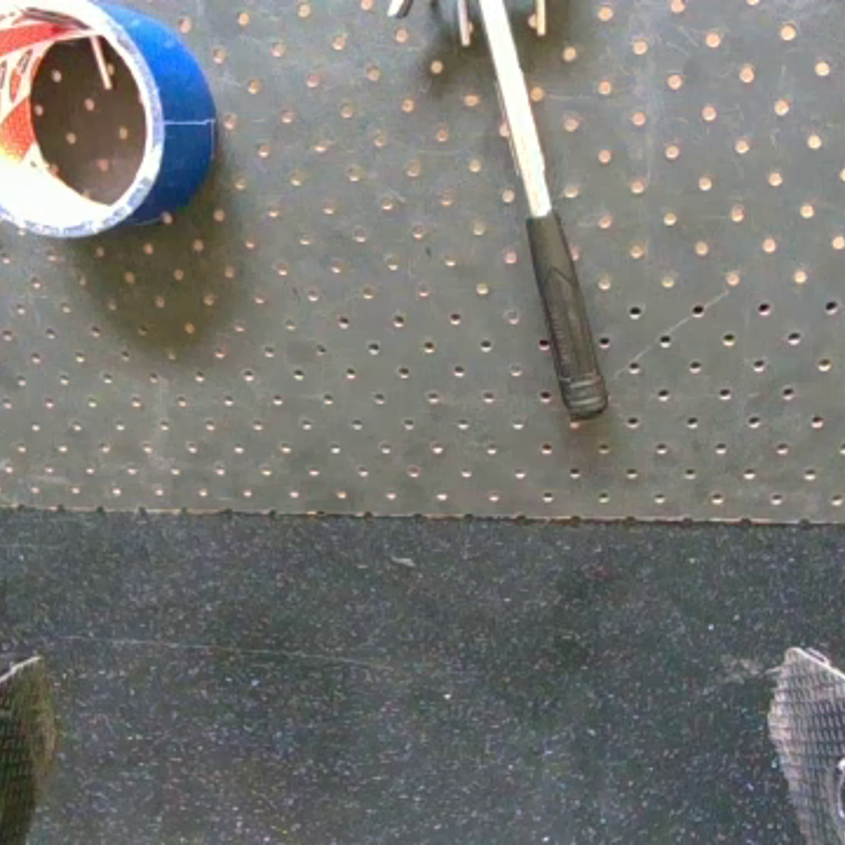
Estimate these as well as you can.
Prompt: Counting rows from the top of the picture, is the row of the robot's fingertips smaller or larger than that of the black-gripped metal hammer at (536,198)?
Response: Larger

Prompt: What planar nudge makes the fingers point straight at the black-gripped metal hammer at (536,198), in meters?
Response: 0.043 m right and 0.011 m up

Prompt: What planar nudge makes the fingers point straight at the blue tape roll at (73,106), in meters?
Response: 0.152 m left and 0.040 m up

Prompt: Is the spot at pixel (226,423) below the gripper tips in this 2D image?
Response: No

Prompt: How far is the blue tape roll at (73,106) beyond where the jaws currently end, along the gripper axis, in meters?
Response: About 0.279 m

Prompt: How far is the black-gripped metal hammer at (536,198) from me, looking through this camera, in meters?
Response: About 0.302 m

